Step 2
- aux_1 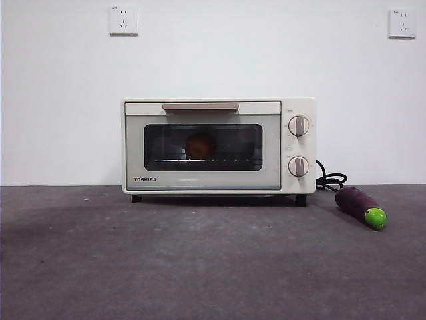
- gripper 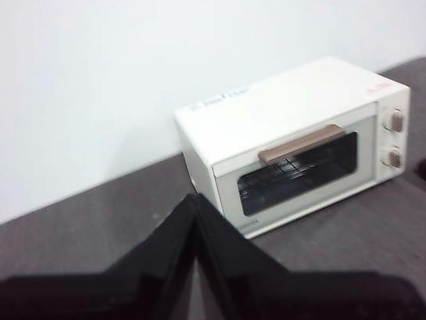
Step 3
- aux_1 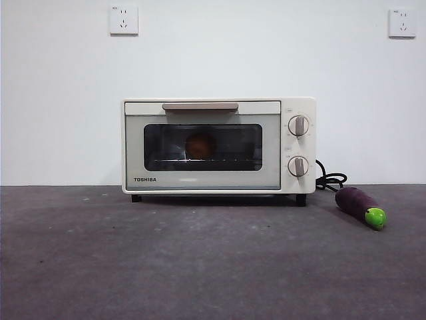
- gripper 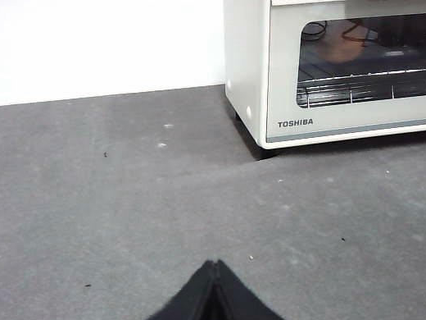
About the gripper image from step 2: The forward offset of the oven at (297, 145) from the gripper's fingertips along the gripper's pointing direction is 37.6cm.
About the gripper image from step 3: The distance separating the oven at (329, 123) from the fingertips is 35.2cm.
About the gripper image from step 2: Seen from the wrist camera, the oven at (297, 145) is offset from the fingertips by 15.1cm to the right.
